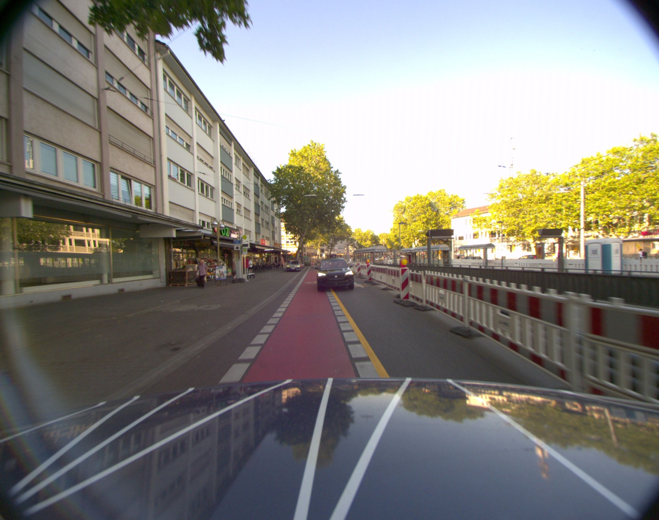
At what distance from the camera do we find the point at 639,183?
30744 mm

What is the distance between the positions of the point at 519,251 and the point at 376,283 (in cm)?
5512

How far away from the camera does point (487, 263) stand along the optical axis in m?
22.8

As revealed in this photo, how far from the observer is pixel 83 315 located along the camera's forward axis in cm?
695

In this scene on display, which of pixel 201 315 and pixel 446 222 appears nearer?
pixel 201 315

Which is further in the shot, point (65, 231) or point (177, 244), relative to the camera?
point (177, 244)

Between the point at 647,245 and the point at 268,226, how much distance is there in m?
49.6

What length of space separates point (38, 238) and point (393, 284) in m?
20.7

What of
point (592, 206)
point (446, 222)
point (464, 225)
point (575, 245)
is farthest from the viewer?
point (446, 222)

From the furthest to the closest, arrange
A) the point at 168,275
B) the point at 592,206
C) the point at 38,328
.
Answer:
the point at 592,206
the point at 168,275
the point at 38,328

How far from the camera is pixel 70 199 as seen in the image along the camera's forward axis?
6.95m

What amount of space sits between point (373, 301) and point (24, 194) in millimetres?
10473

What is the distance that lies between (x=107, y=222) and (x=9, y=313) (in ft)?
15.6

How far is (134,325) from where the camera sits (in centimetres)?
629

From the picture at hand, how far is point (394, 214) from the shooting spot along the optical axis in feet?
244

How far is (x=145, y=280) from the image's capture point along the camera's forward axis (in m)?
13.0

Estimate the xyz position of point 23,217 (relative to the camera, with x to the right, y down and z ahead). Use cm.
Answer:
(-816, -119, 615)

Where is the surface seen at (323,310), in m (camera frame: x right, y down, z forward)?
(-0.26, 1.58, 7.58)

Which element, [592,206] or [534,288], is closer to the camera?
[534,288]

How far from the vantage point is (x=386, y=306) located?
7826mm

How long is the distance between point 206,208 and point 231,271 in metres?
6.07

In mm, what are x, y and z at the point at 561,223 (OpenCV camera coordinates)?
(37961, -6514, 38054)

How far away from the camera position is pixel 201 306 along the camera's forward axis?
29.1ft
